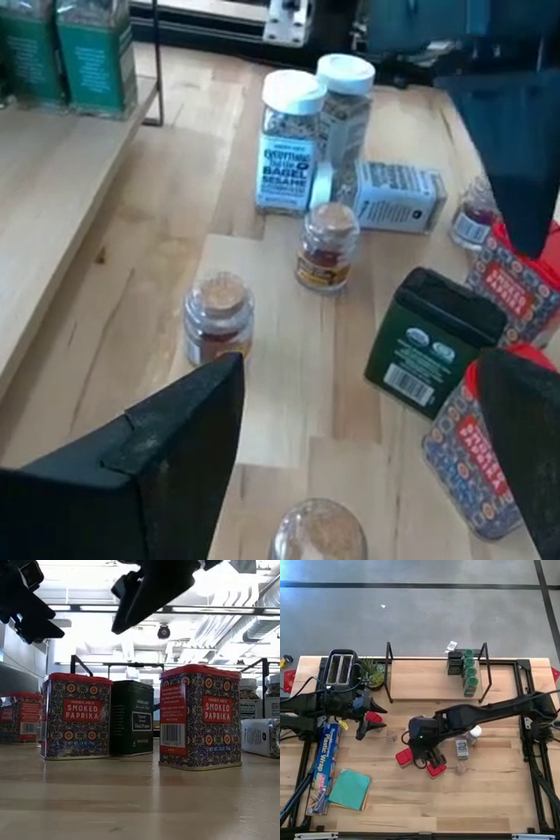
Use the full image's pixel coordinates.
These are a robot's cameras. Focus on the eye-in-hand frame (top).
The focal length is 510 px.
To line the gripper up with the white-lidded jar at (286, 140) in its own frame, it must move 0.029 m up.
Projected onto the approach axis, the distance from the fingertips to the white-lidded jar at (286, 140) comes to 0.288 m.
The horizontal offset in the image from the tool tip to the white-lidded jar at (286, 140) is 0.028 m left.
